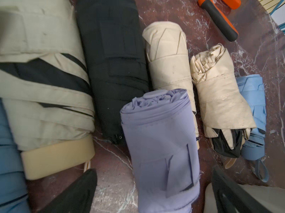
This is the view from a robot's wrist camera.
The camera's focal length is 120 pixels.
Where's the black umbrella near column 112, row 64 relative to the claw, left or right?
left

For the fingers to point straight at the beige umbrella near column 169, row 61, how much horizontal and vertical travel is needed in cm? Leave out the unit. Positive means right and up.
(+1.9, +6.9)

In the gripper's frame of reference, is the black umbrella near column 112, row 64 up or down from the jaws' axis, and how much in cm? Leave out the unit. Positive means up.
+6.9

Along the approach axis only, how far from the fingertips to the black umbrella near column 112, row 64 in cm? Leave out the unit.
5.8

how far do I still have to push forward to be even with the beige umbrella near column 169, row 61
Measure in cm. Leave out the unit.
8.4

